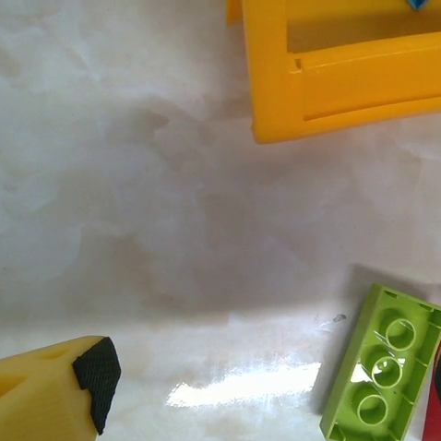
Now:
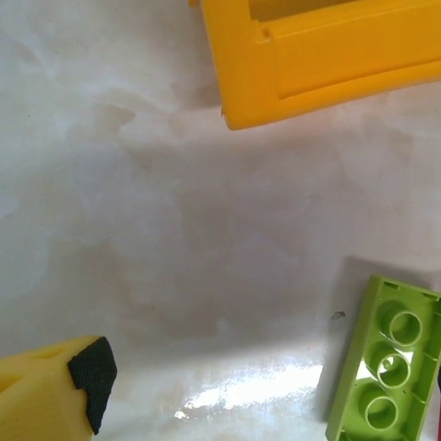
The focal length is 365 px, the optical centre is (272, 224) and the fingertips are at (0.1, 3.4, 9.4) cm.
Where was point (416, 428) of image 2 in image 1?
[403, 426]
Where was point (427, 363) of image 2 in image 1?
[418, 368]
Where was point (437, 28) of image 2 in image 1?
out of view
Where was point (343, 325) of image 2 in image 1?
[343, 327]
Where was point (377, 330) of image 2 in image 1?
[375, 334]
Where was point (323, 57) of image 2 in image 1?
[346, 87]
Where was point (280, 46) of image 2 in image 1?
[309, 76]
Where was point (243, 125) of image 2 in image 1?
[269, 140]
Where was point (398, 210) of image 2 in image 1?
[403, 225]
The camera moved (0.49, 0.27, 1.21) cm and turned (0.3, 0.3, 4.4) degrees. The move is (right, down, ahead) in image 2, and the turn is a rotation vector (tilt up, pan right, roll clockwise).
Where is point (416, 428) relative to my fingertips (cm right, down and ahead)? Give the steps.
Match in image 1: (403, 426)
Lens distortion: small
With the camera's turn undone = (403, 426) rotated by (-0.3, -0.3, -4.4) degrees = (416, 418)
Disparity in y = 418 − 428 = -10 px
Pixels from centre = 418 − 224 = 194 px
Depth = (focal length × move down − pixels from centre × move ahead) / disparity = (365 × 0.27 − 194 × 1.21) / (-10) = (98.55 − 234.74) / (-10) = -136.19 / (-10) = 13.6 cm
Right of the camera ≈ 5.5 cm
Down from the camera ≈ 7.7 cm
From the fingertips = (right, down, depth) − fingertips = (5.5, 7.7, 13.6) − (0.1, 3.4, 9.4) = (5.4, 4.3, 4.2) cm
Is that point where the fingertips would close? no
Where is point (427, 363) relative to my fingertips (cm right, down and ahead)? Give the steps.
Match in image 1: (418, 368)
Lens distortion: small
With the camera's turn undone = (418, 368) rotated by (-0.3, -0.3, -4.4) degrees = (427, 358)
Disparity in y = 358 − 363 = -5 px, too small to triangulate
Depth ≈ 13.6 cm
Right of the camera ≈ 5.9 cm
Down from the camera ≈ 5.3 cm
From the fingertips = (right, down, depth) − fingertips = (5.9, 5.3, 13.6) − (0.1, 3.4, 9.4) = (5.8, 1.9, 4.2) cm
Is that point where the fingertips would close? no
